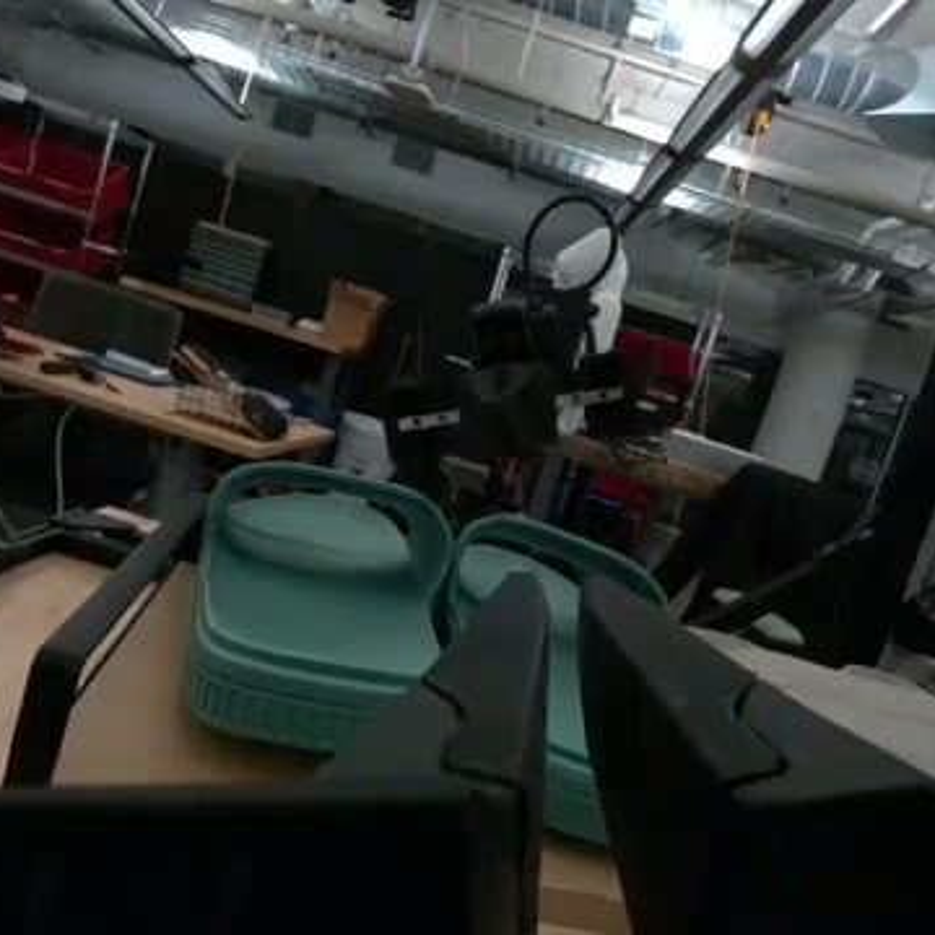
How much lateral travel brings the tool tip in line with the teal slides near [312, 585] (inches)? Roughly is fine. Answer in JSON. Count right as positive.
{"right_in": -3}
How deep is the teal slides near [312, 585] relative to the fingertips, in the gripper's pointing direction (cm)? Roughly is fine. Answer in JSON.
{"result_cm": 21}
